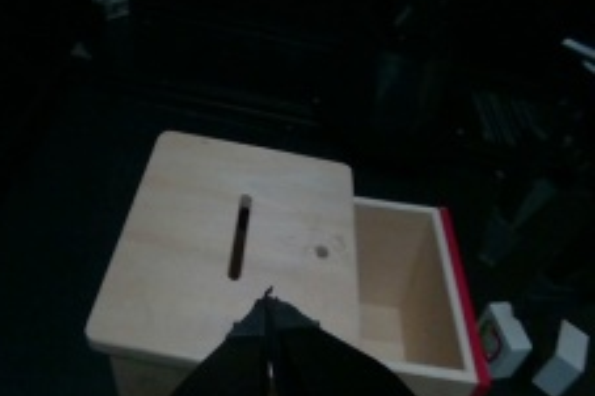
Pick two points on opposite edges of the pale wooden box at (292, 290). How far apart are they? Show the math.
Physical span ≈ 22.2 cm
Edge pixels: (97, 294), (464, 288)
Span in pixels = √((464 - 97)² + (294 - 288)²) = 367 px
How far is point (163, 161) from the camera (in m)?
0.29
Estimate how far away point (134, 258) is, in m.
0.24
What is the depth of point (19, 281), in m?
0.36
